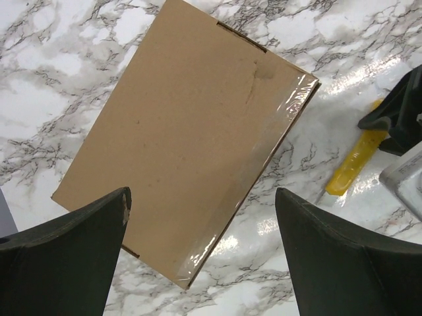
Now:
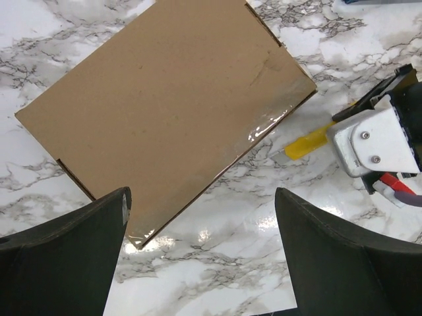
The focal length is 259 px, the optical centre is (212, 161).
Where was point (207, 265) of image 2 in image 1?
[261, 284]
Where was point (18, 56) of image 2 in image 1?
[44, 140]
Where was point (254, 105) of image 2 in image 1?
[256, 121]
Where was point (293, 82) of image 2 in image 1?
[290, 84]
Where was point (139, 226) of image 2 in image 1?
[181, 267]
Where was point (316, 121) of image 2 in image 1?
[335, 108]
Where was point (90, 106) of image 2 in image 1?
[107, 172]
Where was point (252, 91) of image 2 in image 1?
[250, 108]
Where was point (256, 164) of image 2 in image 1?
[281, 172]
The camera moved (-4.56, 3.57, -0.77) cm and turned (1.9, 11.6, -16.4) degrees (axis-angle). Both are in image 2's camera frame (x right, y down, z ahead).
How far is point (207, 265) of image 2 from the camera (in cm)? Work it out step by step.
Match in image 1: (261, 284)
Lens distortion: small
Without the rotation = (261, 284) rotated by (-1.9, -11.6, 16.4) degrees = (171, 296)
Parallax in x = 171 − 207 = -36 px
Pixels from centre = 171 − 212 = -41 px
Depth = (focal length × move right − pixels from centre × move ahead) ÷ parallax = (259 × (-4.56) − (-41) × (-0.77)) ÷ (-36) = (-1181.04 − 31.57) ÷ (-36) = -1212.61 ÷ (-36) = 33.7 cm
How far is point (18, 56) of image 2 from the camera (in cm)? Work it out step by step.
Match in image 1: (44, 140)
Lens distortion: small
Without the rotation = (44, 140) rotated by (-1.9, -11.6, 16.4) degrees = (-26, 83)
Parallax in x = -26 − 18 = -44 px
Pixels from centre = -26 − 212 = -238 px
Depth = (focal length × move right − pixels from centre × move ahead) ÷ parallax = (259 × (-4.56) − (-238) × (-0.77)) ÷ (-44) = (-1181.04 − 183.26) ÷ (-44) = -1364.3 ÷ (-44) = 31.0 cm
